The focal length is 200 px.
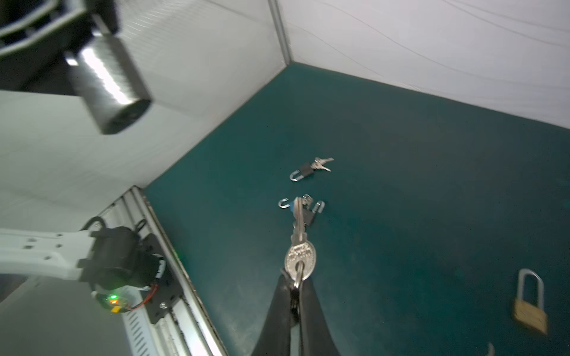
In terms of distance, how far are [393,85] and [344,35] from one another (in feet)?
0.692

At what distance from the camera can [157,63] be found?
0.557 m

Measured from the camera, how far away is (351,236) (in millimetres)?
393

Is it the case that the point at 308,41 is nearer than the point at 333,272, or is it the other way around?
the point at 333,272

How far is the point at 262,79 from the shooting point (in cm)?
81.6

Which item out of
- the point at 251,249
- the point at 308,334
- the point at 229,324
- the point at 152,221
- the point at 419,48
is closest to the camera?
the point at 308,334

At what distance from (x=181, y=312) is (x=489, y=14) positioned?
2.649 ft

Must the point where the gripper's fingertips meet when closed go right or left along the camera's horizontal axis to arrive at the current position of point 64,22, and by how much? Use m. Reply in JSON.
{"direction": "left", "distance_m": 0.090}

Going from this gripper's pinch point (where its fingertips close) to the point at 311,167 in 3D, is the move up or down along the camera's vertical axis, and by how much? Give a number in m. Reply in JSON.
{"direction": "up", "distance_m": 0.060}

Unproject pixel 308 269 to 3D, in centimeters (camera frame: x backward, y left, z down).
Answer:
(-8.6, -0.5, 3.9)

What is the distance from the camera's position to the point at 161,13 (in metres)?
0.508

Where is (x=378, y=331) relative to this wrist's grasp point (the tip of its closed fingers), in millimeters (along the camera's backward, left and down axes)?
(-212, -127, 178)

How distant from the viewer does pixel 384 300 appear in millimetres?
325

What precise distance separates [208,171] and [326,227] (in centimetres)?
38.8

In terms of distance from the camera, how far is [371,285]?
1.117 feet

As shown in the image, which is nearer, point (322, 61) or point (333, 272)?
point (333, 272)

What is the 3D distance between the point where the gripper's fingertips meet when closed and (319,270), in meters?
0.308

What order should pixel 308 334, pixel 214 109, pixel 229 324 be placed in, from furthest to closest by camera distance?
pixel 214 109
pixel 229 324
pixel 308 334

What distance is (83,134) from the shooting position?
1.676 feet

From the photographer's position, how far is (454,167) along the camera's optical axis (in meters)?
0.419

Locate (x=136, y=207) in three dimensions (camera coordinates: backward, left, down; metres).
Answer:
(-0.587, 0.468, 0.098)

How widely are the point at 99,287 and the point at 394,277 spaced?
50.0cm

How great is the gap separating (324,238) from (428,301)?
185mm

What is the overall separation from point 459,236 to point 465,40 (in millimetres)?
391

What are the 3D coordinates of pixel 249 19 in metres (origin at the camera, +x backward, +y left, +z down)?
(-0.684, 0.159, -0.486)

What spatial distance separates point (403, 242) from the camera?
1.199 feet
